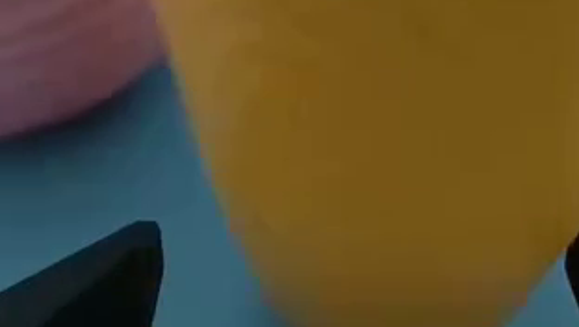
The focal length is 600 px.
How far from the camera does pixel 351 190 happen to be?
0.232ft

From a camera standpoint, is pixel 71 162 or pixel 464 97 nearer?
pixel 464 97

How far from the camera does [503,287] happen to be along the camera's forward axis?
3.58 inches

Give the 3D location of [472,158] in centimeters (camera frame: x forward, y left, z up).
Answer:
(6.3, -1.9, 0.1)

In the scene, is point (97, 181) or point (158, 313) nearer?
point (158, 313)

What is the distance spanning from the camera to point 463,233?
0.07 m

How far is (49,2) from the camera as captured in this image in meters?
0.12

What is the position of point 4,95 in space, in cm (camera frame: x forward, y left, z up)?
(13.6, 6.3, 1.5)

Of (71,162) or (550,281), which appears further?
(71,162)

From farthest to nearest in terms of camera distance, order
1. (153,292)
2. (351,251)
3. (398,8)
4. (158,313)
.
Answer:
1. (158,313)
2. (153,292)
3. (351,251)
4. (398,8)

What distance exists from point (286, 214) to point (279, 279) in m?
0.03

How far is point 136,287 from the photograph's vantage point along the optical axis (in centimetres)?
9.4

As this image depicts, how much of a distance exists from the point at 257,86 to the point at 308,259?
3.4 centimetres

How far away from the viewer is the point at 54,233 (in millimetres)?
171

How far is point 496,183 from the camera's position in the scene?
0.220ft

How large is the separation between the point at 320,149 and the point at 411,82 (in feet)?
0.05

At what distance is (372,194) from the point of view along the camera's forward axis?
70 mm

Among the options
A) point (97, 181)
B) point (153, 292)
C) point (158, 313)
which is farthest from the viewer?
point (97, 181)

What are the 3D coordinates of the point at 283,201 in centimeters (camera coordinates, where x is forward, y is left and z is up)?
(7.9, 0.1, -0.5)

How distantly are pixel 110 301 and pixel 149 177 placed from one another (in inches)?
4.04

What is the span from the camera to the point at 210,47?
64 mm
